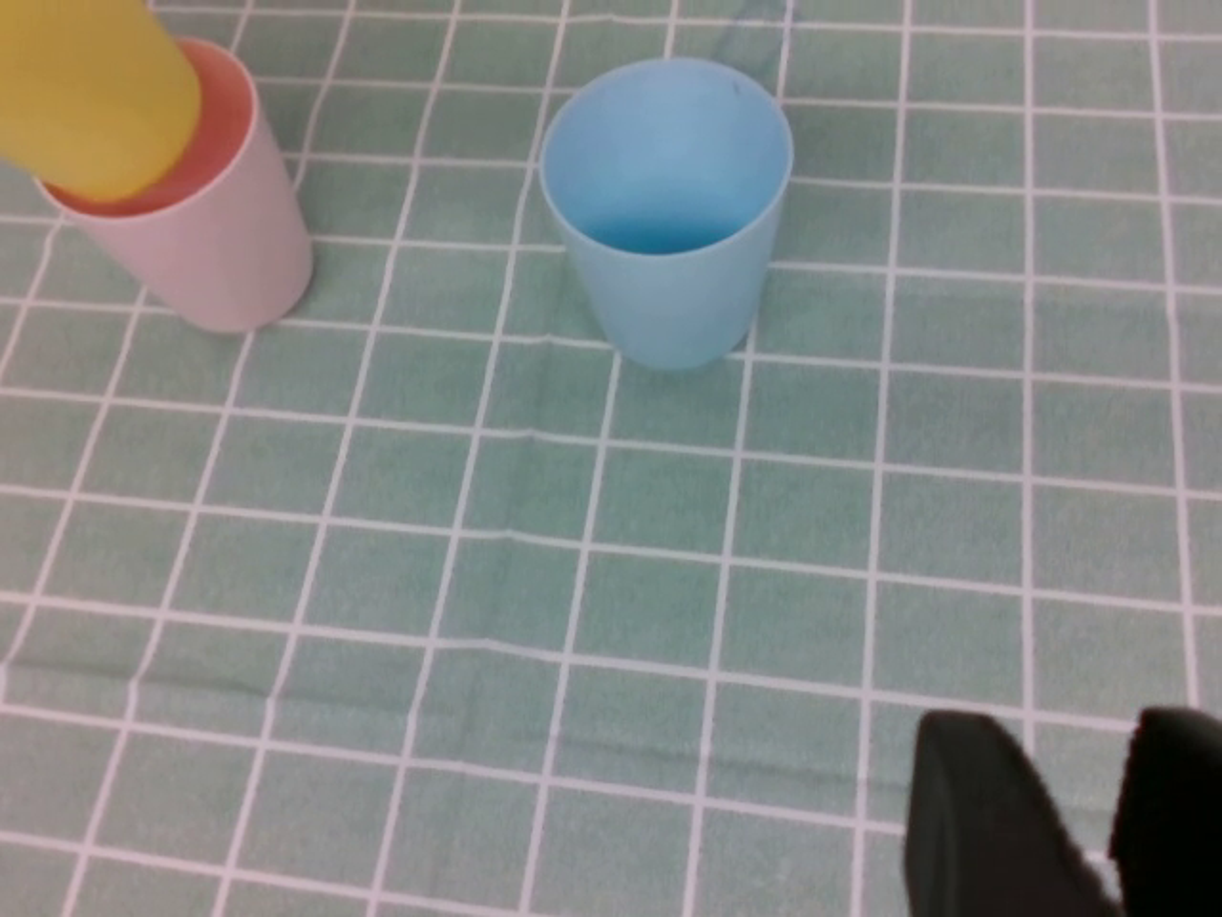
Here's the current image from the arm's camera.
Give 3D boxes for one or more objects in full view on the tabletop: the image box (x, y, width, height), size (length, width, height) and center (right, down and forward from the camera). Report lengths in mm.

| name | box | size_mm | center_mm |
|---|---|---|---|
| pink plastic cup | [40, 38, 273, 294] | [74, 45, 88] | [-139, -83, 416] |
| light blue plastic cup | [540, 59, 252, 312] | [76, 75, 87] | [21, -76, 398] |

